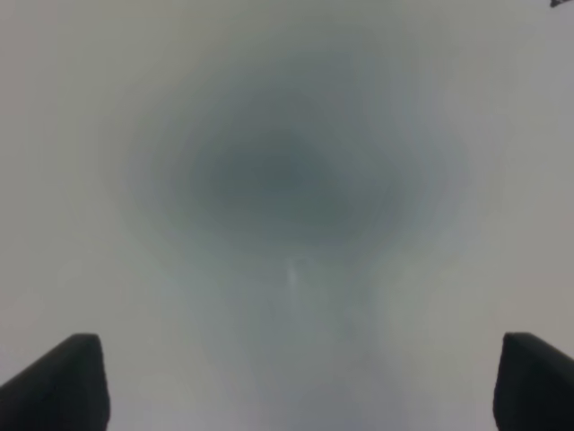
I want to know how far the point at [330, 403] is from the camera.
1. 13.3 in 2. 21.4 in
1
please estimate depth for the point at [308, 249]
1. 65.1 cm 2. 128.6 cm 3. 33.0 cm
3
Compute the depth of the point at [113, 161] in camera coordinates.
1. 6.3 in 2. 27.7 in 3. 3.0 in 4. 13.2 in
4
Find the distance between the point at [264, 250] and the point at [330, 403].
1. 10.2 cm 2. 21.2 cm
1
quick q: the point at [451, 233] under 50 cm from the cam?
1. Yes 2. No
1
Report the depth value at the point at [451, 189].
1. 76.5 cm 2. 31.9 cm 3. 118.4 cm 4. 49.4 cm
2
